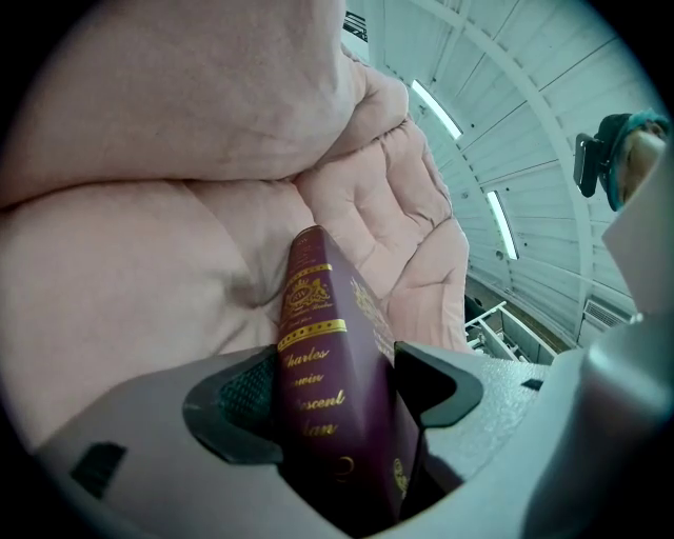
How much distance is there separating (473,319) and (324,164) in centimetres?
332.5

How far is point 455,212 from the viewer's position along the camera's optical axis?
3.70 m

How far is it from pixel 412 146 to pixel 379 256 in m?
0.35

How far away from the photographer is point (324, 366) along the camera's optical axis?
0.06 m

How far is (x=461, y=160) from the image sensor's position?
2.38 metres

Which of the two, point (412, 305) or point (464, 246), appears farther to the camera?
point (464, 246)

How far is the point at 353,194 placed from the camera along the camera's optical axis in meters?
0.36

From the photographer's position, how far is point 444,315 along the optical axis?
1.006 ft

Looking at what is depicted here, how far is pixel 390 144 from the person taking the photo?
0.37 m

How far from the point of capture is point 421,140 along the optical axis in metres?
0.39

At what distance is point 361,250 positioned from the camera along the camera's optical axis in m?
0.38

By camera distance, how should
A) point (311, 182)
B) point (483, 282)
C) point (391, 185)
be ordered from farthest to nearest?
point (483, 282)
point (391, 185)
point (311, 182)

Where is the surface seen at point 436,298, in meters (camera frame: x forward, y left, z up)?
(0.353, -0.244, -0.078)

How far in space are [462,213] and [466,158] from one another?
1.56 metres

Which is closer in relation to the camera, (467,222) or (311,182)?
(311,182)

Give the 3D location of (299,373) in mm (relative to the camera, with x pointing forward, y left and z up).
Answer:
(65, 18, -50)

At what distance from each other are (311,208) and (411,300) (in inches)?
12.56

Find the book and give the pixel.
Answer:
(326, 420)
